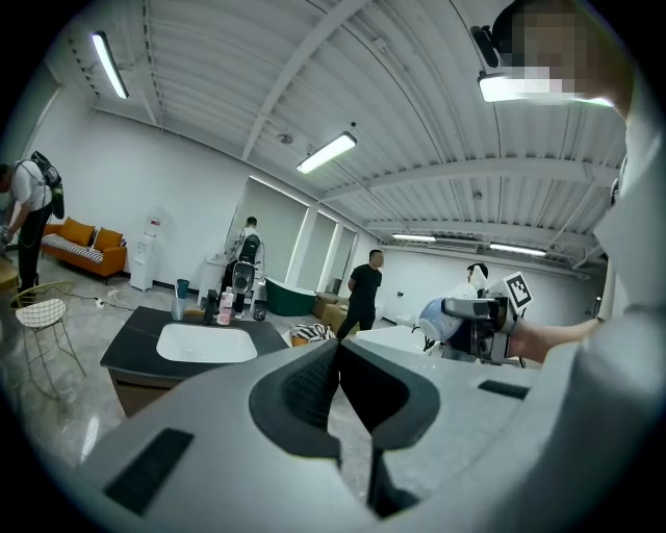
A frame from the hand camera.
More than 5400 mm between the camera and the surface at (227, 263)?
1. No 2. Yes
1

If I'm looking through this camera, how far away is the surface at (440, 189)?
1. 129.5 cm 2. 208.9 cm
2

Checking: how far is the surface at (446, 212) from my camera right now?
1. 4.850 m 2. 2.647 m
2

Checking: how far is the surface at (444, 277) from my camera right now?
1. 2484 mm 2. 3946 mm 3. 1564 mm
2

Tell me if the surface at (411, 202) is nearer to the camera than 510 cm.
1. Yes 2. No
1

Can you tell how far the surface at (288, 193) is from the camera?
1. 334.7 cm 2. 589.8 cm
1

